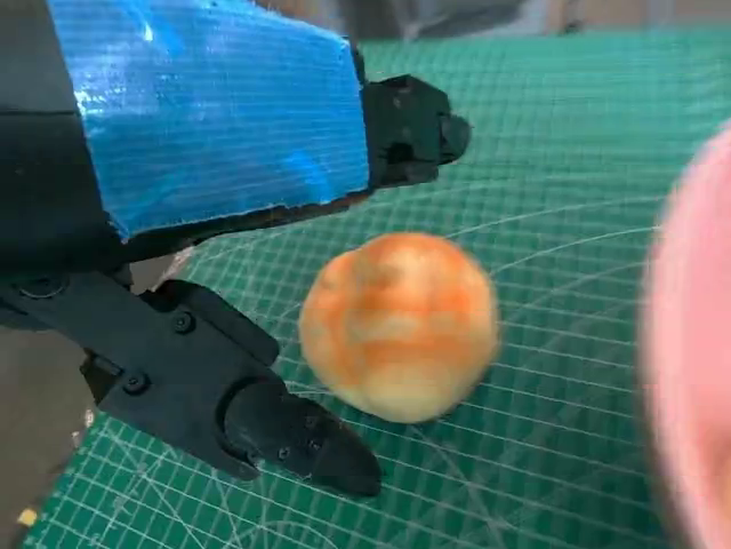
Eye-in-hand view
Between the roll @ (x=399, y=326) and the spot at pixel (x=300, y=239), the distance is 5 inches.
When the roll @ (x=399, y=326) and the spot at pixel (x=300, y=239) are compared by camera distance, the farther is the spot at pixel (x=300, y=239).
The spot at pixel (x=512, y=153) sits 10 inches from the camera.
